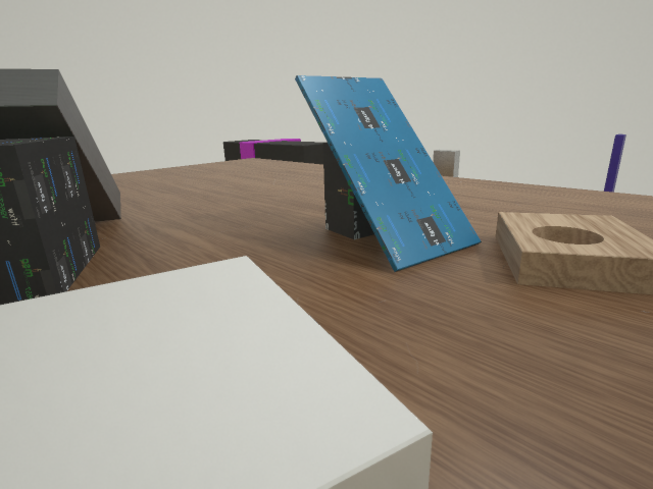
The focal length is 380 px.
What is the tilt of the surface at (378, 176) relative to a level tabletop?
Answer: 47 degrees
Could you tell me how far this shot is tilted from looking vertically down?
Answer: 71 degrees
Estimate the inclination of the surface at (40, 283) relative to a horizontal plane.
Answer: 90 degrees
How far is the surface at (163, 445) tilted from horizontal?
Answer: 0 degrees
